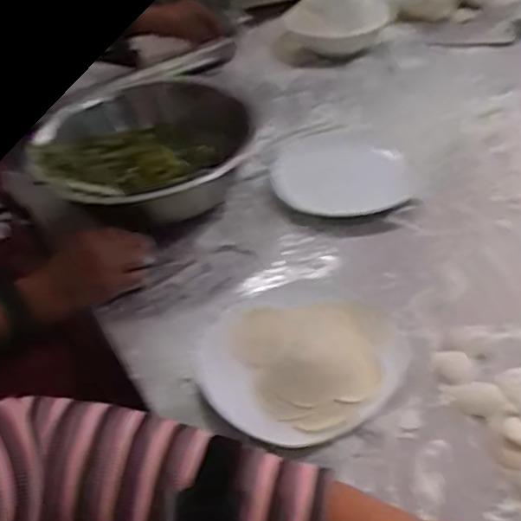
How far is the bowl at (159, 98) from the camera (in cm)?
80.0
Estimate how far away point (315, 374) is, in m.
0.570
